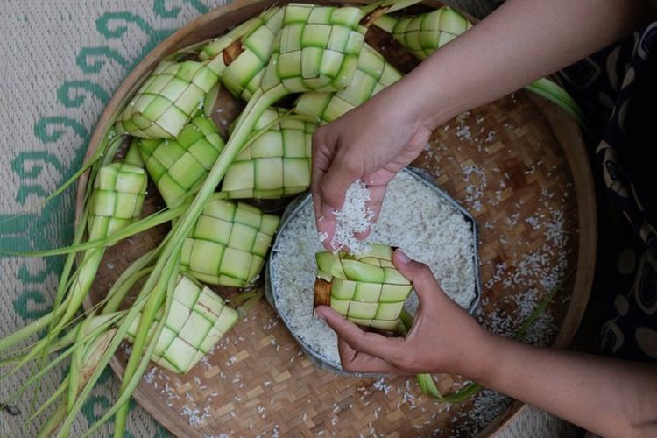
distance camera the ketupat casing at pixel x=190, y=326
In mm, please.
About 1212 millimetres.
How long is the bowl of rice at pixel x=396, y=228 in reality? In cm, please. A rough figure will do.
I'd guess 25 centimetres.
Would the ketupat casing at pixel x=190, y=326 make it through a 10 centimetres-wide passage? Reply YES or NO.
YES.
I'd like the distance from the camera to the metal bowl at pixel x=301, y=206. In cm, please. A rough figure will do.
About 122 centimetres from the camera.
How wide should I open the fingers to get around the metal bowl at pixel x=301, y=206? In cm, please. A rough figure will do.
Just about 24 centimetres.
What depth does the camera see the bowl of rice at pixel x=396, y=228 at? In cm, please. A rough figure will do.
Roughly 124 centimetres from the viewpoint.
